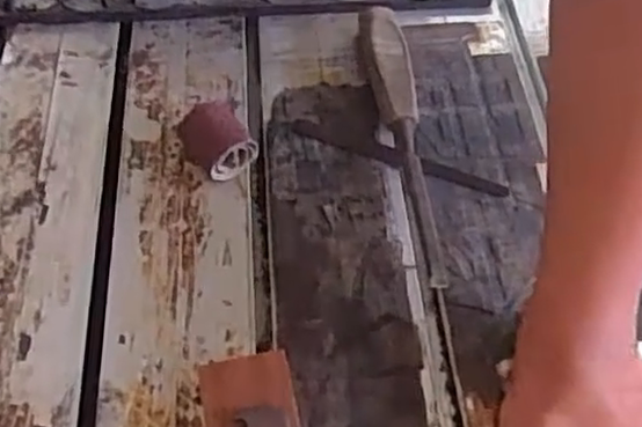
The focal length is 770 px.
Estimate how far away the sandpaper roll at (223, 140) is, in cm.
51.4
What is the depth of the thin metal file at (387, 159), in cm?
50.8
